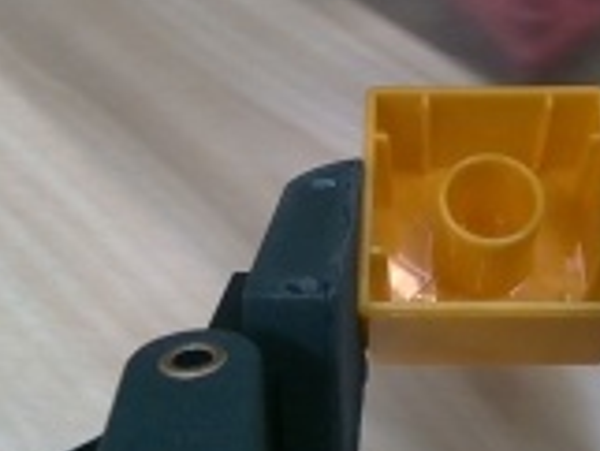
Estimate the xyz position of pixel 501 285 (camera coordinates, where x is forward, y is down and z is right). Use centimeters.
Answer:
(9.2, 0.7, 2.3)

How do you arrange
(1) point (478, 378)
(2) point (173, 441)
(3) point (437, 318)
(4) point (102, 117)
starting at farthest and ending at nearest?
(4) point (102, 117)
(1) point (478, 378)
(3) point (437, 318)
(2) point (173, 441)

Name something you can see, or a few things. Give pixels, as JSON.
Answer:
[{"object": "yellow-orange brick", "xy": [493, 221]}]

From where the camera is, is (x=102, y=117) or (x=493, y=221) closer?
(x=493, y=221)

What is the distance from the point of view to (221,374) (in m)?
0.07

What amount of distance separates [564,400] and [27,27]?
14.5cm

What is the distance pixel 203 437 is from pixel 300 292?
1.7 centimetres

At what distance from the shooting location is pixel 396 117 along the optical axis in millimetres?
104

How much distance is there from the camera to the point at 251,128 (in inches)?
6.60

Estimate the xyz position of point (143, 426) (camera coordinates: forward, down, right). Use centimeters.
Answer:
(6.4, 1.5, -1.1)

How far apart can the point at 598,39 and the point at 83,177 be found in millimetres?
105

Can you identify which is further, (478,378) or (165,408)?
(478,378)

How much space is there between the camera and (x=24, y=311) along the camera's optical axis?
0.16m

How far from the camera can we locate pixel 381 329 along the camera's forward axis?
8.7 centimetres

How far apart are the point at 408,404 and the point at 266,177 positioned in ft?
0.17

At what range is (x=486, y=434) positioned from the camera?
129 mm

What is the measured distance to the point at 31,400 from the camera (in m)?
0.15

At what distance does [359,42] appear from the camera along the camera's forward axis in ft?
0.56
